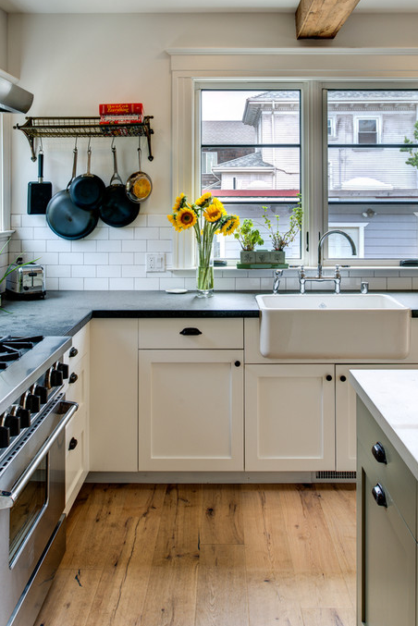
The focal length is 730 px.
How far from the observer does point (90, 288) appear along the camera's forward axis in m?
4.24

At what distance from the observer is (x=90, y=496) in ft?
11.7

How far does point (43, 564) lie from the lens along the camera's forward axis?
7.73 ft

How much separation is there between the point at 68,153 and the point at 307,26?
1.48 metres

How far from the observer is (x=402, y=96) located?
4253mm

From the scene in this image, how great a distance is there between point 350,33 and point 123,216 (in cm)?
164

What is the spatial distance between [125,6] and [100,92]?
474 millimetres

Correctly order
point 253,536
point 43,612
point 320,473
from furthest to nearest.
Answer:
point 320,473 > point 253,536 > point 43,612

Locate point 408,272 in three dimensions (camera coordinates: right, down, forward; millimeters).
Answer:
(1155, -235, 4190)

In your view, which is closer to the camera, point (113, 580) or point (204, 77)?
point (113, 580)

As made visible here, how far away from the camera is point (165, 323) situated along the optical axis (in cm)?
353

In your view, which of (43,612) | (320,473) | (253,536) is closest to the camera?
(43,612)

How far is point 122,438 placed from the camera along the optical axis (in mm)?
3604

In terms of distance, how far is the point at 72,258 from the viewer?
4220 millimetres

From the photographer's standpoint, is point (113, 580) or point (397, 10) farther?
point (397, 10)

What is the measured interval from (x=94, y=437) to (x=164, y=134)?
5.78 feet

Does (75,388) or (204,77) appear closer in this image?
(75,388)

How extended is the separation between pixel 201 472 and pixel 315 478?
1.94 ft

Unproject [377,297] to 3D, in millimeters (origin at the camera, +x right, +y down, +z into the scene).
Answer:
(913, -85, 3910)

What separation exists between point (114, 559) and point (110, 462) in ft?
2.66

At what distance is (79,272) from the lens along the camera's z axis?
423cm

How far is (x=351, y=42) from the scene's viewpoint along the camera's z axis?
13.5 feet

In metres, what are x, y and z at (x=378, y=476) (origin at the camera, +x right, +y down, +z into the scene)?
(0.43, 0.41, 1.80)
